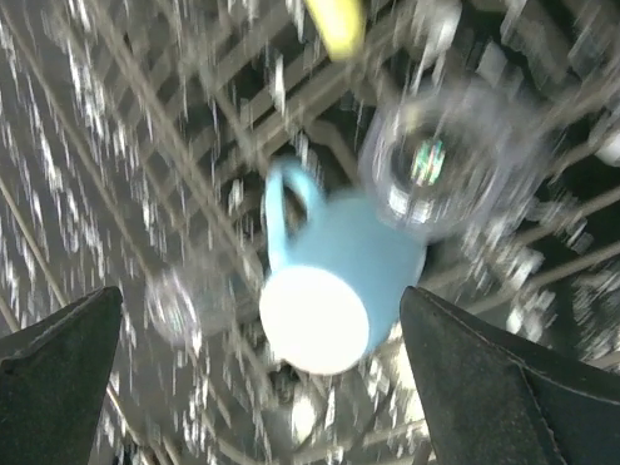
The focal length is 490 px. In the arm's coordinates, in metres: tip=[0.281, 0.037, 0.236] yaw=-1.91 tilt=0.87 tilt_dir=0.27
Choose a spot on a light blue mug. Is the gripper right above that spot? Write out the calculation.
Light blue mug: pixel (342, 272)
Where the gripper would land: (450, 206)
Gap right in the image ≈ -0.013 m
Gap up in the image ≈ -0.015 m
Image right, in the arm's axes = (cos(yaw), sin(yaw)) = (cos(-1.91), sin(-1.91)) = (-0.333, -0.943)
Image up, in the arm's axes = (-sin(yaw), cos(yaw)) = (0.943, -0.333)
Move = gap right × image right + gap up × image up = -0.013 × (-0.333, -0.943) + (-0.015) × (0.943, -0.333) = (-0.010, 0.017) m
Target = tip + move = (0.281, 0.037) + (-0.010, 0.017) = (0.271, 0.054) m
Length of the move = √((-0.010)² + 0.017²) = 0.01972 m
Lined up (within 0.02 m)? 0.01972 < 0.02, so yes
